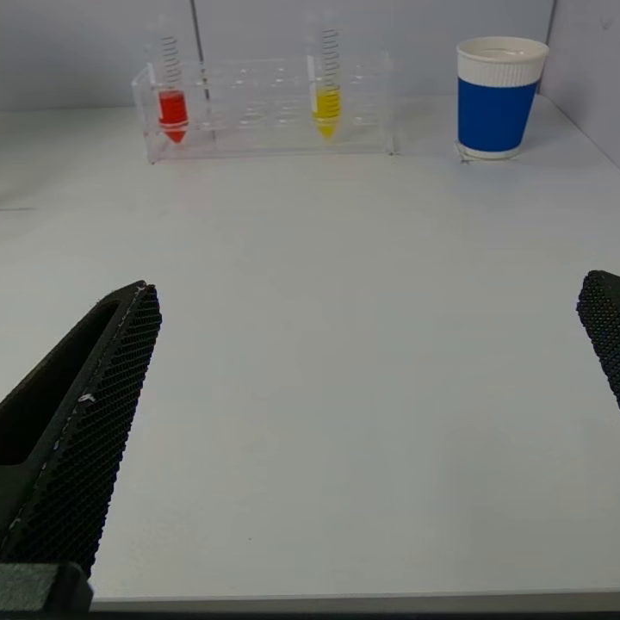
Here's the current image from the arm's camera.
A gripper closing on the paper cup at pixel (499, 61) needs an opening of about 0.063 m.
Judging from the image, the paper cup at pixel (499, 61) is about 0.109 m long.
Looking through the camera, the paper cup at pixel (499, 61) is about 0.454 m away.
